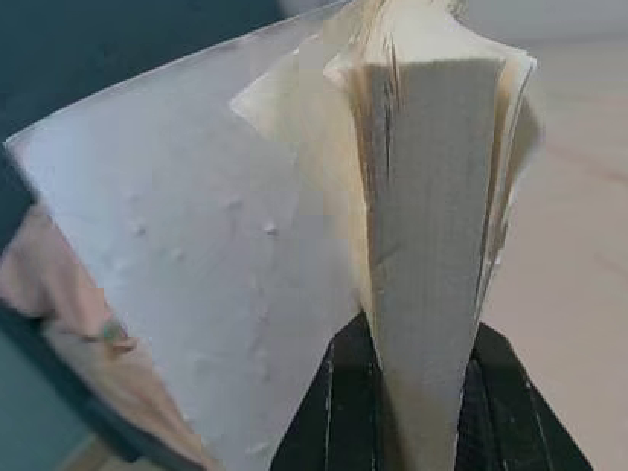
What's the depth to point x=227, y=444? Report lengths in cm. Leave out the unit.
12.0
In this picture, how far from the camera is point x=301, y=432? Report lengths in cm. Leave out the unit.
7.4
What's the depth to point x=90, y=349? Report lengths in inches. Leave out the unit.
34.6
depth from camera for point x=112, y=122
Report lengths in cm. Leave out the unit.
13.1
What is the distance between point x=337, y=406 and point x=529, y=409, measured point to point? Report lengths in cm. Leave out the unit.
2.4
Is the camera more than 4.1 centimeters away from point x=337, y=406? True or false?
True.
